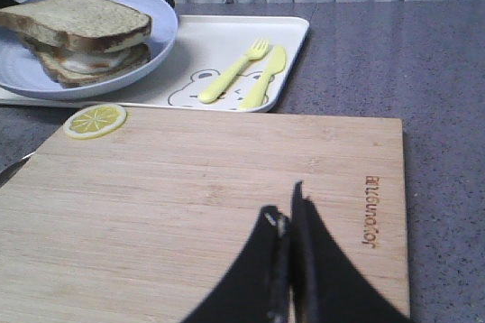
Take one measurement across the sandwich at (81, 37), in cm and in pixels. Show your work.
True span ≈ 15.1 cm
Endpoints: (29, 49), (151, 23)
Span in the image = √((151 - 29)² + (49 - 23)²) = 125 px
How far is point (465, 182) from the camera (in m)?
0.36
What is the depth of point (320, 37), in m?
0.62
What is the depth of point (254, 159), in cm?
37.4
